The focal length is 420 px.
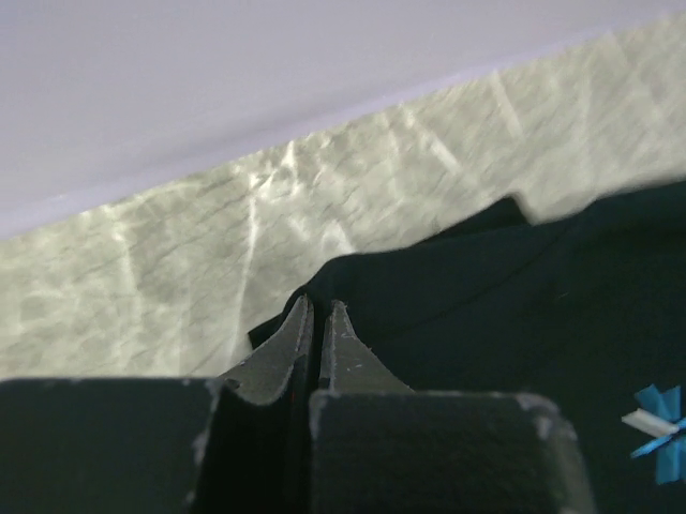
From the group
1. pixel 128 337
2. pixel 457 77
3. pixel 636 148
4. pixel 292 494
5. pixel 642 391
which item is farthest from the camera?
pixel 636 148

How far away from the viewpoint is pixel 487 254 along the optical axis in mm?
250

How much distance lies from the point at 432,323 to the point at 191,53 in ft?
0.715

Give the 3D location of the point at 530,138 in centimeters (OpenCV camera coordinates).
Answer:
(13.8, -8.9, 30.5)

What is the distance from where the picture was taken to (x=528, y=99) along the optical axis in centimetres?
32.0

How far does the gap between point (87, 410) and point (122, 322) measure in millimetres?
181

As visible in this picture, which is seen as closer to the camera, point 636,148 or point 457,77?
point 457,77

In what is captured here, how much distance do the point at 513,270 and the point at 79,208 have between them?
0.789 feet

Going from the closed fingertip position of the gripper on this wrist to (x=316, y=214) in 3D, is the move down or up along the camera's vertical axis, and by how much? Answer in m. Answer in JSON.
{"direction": "up", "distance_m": 0.043}

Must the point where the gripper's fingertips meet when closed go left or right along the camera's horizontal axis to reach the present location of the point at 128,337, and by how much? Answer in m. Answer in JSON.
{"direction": "left", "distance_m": 0.092}

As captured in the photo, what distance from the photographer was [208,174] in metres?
0.232

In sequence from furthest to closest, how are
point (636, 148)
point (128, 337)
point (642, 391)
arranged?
point (636, 148), point (642, 391), point (128, 337)

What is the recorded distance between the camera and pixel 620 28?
1.277ft

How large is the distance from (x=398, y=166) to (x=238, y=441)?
238 mm

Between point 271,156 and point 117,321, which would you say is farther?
point 271,156

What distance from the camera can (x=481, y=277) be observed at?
24.5cm

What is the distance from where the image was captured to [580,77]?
0.347m

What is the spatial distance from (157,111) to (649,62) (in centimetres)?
42.4

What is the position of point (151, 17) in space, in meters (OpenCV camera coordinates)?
(-0.119, -0.152, 0.260)

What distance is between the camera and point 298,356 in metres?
0.092

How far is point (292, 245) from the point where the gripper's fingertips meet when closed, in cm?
8.5

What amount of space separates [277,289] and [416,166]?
12.3cm

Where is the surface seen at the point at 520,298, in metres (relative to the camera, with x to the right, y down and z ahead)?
(0.105, 0.023, 0.246)

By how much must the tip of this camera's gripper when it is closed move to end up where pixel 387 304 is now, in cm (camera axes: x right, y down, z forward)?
(3.1, 0.7, 7.8)

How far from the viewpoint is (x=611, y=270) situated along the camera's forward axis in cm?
26.9

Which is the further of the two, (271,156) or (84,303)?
(271,156)

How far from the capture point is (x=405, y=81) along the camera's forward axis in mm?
291
